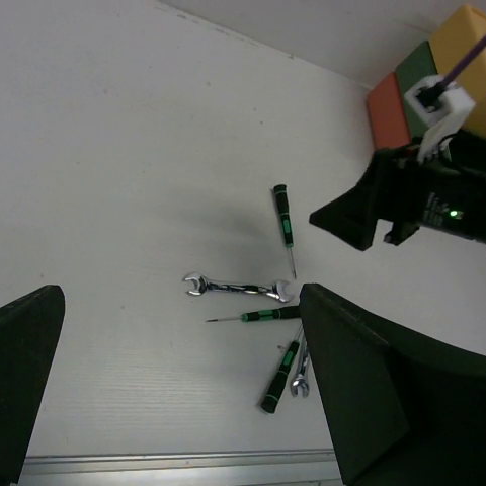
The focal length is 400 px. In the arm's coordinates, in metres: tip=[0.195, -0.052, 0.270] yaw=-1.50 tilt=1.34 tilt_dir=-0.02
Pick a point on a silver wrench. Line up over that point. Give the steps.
Silver wrench: pixel (204, 284)
Spot straight below the gripper: (83, 378)
Gap right in the image ≈ 0.130 m
Gap up in the image ≈ 0.116 m
Image right, in the arm's axes = (cos(yaw), sin(yaw)) = (cos(-1.50), sin(-1.50)) = (0.071, -0.997)
Image up, in the arm's axes = (-sin(yaw), cos(yaw)) = (0.997, 0.071)
Move = gap right × image right + gap up × image up = 0.130 × (0.071, -0.997) + 0.116 × (0.997, 0.071) = (0.125, -0.121) m
Target = tip + move = (0.195, -0.052) + (0.125, -0.121) = (0.320, -0.173) m
Length of the move = √(0.125² + (-0.121)²) = 0.174 m
Lined up before moving (within 0.02 m)? 0.174 ≥ 0.02, so no
